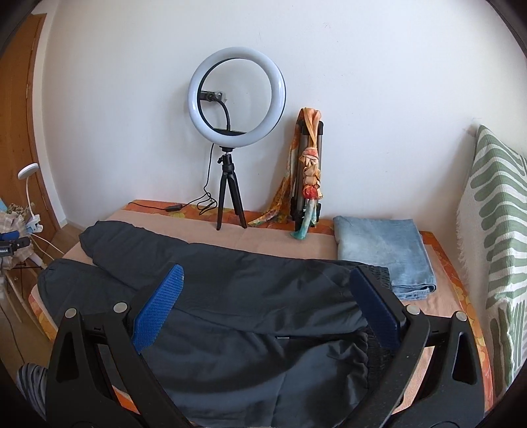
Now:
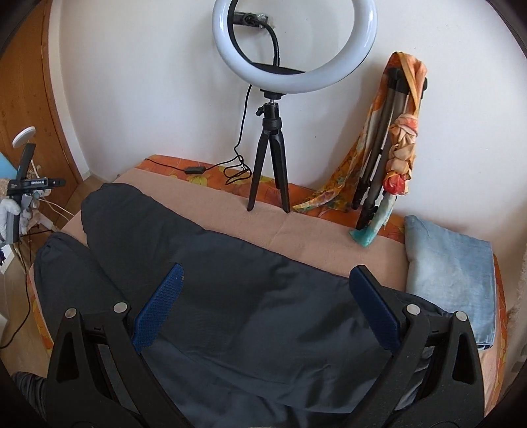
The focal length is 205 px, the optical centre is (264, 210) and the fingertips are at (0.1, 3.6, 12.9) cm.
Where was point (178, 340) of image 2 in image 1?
[182, 305]
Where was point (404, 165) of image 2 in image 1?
[312, 178]
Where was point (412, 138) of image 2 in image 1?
[315, 161]
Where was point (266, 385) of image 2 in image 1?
[244, 319]
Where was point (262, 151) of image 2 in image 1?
[223, 186]
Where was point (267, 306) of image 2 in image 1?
[237, 278]
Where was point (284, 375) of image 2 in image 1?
[256, 313]
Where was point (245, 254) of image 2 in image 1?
[219, 253]
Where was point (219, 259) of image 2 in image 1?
[202, 258]
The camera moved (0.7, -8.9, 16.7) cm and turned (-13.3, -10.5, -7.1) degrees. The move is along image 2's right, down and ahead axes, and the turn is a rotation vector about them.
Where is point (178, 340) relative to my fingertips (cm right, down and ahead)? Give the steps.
In image 1: (182, 305)
Lens distortion: too large to triangulate
Depth by eye ≈ 20.5 cm
Right of the camera ≈ -11.0 cm
Down from the camera ≈ 16.7 cm
Offset = (right, down, depth) − fingertips = (-11.0, 16.7, 20.5) − (0.1, 3.6, 12.9) = (-11.1, 13.1, 7.6) cm
Between the fingers? no
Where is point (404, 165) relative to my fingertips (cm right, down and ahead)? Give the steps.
In image 1: (312, 178)
Lens distortion: too large to triangulate
Depth by eye ≈ 23.6 cm
Right of the camera ≈ 19.8 cm
Down from the camera ≈ -6.4 cm
Offset = (right, down, depth) − fingertips = (19.8, -6.4, 23.6) − (0.1, 3.6, 12.9) = (19.7, -10.0, 10.7) cm
Between the fingers? no
